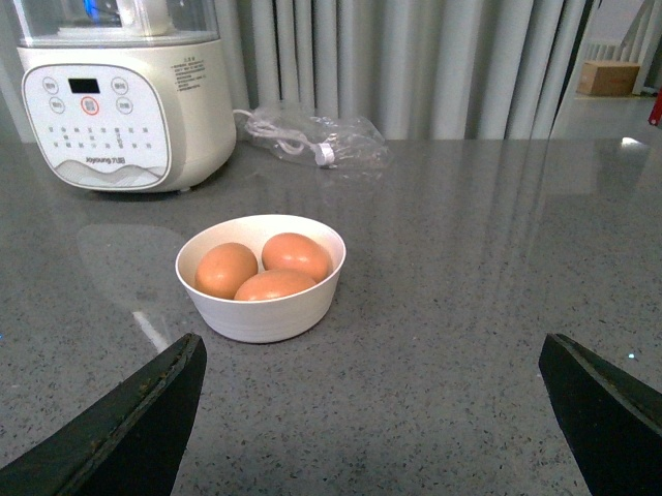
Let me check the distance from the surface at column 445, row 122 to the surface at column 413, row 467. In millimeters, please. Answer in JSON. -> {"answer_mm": 628}
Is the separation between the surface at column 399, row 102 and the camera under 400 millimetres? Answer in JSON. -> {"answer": false}
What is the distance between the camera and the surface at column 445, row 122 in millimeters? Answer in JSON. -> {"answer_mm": 711}
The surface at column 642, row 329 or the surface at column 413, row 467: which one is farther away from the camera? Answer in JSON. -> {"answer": "surface at column 642, row 329"}
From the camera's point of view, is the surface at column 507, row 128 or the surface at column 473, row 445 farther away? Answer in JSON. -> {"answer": "surface at column 507, row 128"}
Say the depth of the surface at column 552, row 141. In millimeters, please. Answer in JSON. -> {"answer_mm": 680}
